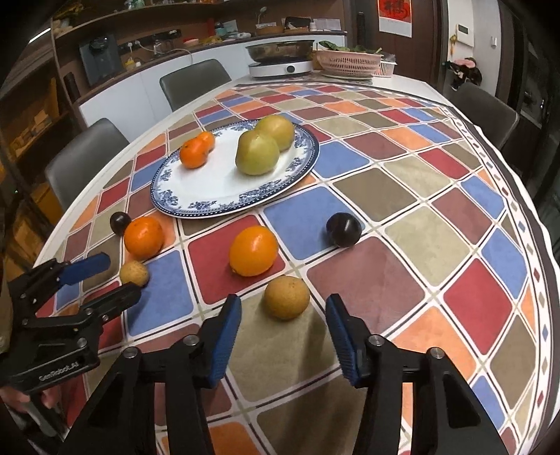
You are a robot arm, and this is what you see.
The z-distance from the camera to pixel <326, 399> is 10.0 centimeters.
The z-distance from the camera to pixel <288, 138> is 23.1 centimeters.
The z-distance from the camera to pixel <446, 295> is 12.6 centimeters.
The z-distance from the camera to pixel <381, 318> is 12.6 centimeters.
